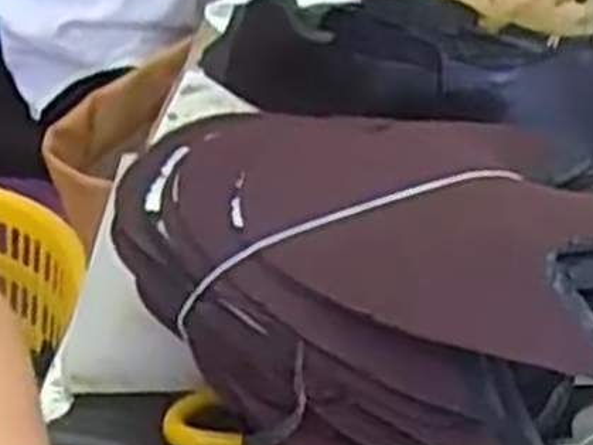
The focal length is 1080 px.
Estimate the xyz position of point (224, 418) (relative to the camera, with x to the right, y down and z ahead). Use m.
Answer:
(-0.030, 0.082, 0.462)

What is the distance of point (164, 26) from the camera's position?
1.280 meters

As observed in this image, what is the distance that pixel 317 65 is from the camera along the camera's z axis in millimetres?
735

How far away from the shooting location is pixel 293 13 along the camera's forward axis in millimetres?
757

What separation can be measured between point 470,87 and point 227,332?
32.5 cm

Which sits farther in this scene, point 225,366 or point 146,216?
point 146,216

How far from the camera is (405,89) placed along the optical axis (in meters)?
0.709

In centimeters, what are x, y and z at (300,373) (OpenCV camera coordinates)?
(0.2, 5.6, 40.9)

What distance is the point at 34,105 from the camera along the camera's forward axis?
137.1 centimetres

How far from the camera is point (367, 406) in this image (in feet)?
1.310

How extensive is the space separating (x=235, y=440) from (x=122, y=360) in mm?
96

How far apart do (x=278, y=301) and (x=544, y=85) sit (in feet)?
1.127

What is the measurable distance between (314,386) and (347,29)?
363 mm

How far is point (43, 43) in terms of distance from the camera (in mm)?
1307

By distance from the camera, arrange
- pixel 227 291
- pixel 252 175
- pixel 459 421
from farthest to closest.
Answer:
pixel 252 175
pixel 227 291
pixel 459 421

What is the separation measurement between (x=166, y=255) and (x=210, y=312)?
0.036m

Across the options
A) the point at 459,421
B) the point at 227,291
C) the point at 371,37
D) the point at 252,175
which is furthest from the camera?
the point at 371,37

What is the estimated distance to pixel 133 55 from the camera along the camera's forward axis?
1252 mm

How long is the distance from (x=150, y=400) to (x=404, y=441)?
0.153m

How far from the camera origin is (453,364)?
388 millimetres

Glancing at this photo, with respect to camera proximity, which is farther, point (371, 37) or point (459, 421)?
point (371, 37)

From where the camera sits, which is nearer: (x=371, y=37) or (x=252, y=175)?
(x=252, y=175)

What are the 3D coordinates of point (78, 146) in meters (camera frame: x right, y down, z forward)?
(-0.176, -0.062, 0.921)
